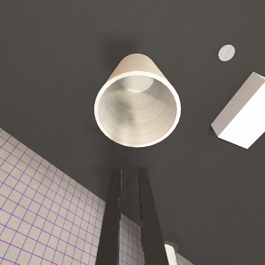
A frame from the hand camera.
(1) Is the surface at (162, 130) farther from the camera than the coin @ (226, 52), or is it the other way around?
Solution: the coin @ (226, 52)
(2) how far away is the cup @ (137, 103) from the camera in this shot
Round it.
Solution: approximately 25 centimetres
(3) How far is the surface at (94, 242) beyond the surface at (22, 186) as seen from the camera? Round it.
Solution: approximately 6 centimetres
